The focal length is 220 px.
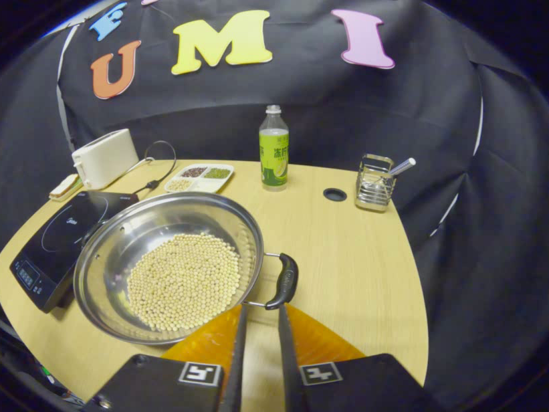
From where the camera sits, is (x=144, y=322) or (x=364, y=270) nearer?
(x=144, y=322)

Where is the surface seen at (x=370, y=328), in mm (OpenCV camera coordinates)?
(129, 175, 217)

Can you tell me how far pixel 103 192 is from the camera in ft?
1.342

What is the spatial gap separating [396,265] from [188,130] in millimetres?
767

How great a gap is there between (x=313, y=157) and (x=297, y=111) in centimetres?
18.6

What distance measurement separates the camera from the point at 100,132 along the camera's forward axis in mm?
682

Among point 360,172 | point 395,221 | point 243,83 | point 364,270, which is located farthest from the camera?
point 243,83

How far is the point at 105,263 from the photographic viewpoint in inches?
9.53

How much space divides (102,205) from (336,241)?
0.492 m

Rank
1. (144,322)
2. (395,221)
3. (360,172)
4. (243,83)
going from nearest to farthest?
(144,322) < (395,221) < (360,172) < (243,83)

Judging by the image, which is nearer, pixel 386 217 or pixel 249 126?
pixel 386 217

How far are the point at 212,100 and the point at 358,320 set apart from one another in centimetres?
75.9

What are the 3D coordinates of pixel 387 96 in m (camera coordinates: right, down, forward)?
(0.366, -0.407, 0.538)

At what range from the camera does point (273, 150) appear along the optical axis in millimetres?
439

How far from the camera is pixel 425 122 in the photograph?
550 mm

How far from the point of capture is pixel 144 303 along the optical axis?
0.716 ft

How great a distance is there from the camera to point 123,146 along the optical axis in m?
0.583

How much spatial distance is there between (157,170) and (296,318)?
0.670m

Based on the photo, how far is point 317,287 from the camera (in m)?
0.279

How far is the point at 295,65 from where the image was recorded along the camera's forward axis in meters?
0.529

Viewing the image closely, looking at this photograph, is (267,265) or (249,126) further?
(249,126)

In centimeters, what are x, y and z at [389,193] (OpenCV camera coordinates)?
(24.5, -3.5, 41.1)

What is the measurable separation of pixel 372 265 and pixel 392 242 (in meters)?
0.081
